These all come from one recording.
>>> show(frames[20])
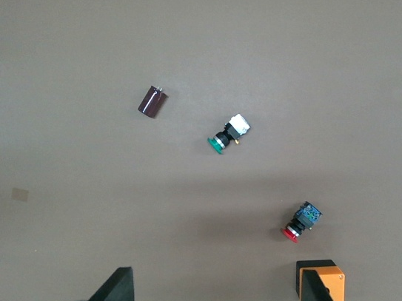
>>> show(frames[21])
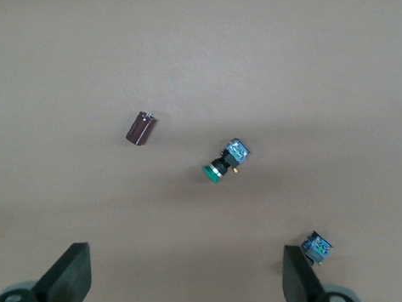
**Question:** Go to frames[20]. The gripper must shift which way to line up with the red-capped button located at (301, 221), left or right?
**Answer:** right

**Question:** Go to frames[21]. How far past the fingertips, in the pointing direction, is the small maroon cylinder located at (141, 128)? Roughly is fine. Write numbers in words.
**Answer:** three hundred seventy-nine millimetres

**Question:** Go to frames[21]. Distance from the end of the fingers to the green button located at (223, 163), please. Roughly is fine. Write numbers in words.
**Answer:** three hundred eighty-four millimetres

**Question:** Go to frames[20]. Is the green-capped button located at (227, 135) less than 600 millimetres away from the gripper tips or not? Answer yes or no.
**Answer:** yes

